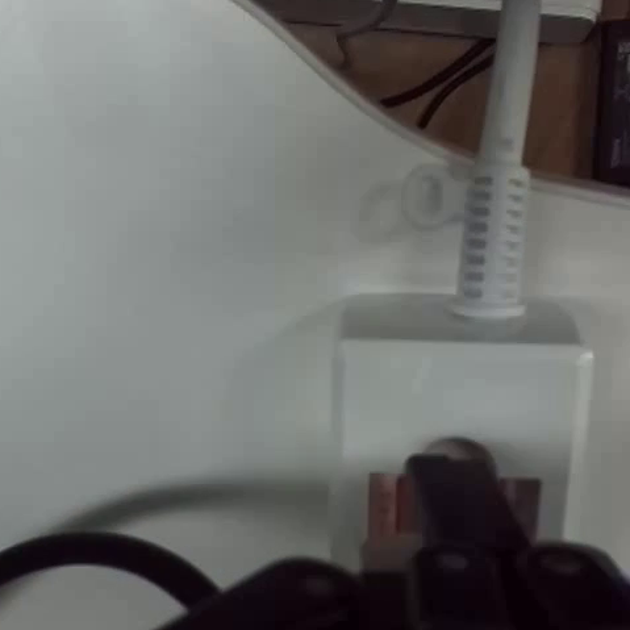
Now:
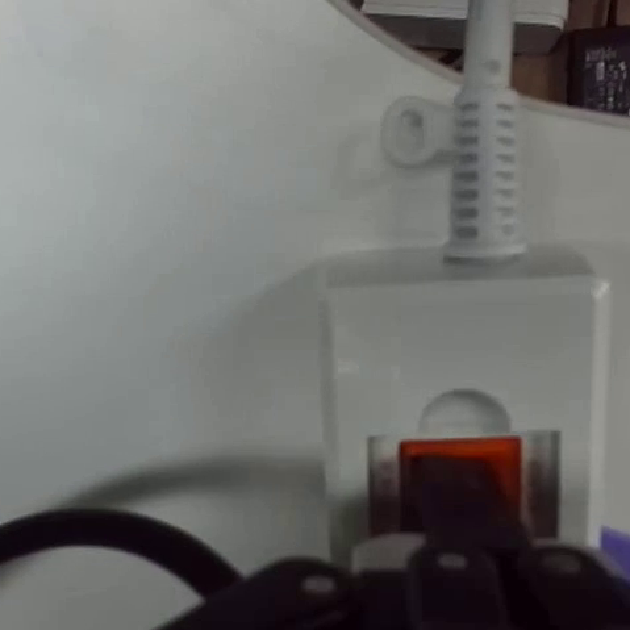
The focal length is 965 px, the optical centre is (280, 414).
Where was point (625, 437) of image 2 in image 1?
[615, 474]
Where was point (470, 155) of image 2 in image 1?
[480, 225]
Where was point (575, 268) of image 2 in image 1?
[564, 337]
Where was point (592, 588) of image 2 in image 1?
on the gripper
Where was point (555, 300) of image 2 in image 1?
[546, 362]
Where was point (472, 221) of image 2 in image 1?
[478, 284]
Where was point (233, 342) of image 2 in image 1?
[248, 373]
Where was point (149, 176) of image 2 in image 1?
[174, 219]
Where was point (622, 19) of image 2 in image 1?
out of view
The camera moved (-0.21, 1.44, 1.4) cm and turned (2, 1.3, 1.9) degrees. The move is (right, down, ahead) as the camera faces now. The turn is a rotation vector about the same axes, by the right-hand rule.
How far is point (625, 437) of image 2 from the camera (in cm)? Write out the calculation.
Match in image 1: (615, 474)
Lens distortion: small
Corrected for the turn = (615, 474) rotated by (-2, -1.3, -1.9) degrees = (594, 497)
Shift in y = 497 − 437 = 60 px
Pixels from centre = 497 − 414 = 83 px
Depth = (focal length × move down − pixels from centre × move ahead) ÷ shift = (965 × 1.44 − 83 × 1.4) ÷ 60 = (1389.6 − 116.2) ÷ 60 = 1273.4 ÷ 60 = 21.2 cm
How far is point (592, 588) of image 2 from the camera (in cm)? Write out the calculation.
Match in image 1: it moves with the camera, so can't triangulate
Estimated depth ≈ 12.3 cm
